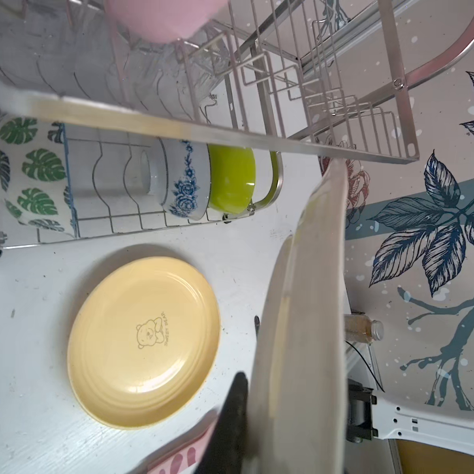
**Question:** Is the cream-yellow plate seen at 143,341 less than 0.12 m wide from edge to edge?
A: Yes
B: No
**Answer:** B

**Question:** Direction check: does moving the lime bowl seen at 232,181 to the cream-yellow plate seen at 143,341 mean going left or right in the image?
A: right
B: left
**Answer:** B

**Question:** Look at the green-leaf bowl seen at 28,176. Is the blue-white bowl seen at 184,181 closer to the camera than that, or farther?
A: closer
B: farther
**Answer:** B

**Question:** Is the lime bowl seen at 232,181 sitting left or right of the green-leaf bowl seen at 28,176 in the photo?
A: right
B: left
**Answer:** A

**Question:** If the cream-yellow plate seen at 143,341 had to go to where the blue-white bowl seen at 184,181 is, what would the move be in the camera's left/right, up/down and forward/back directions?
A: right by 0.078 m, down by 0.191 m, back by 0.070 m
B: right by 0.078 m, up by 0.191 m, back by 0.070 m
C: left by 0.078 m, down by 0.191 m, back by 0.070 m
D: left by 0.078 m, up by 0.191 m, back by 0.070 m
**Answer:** B

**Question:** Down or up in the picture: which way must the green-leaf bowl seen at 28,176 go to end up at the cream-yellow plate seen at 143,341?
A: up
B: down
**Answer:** B

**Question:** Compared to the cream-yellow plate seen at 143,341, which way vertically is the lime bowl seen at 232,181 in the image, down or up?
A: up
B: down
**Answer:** A

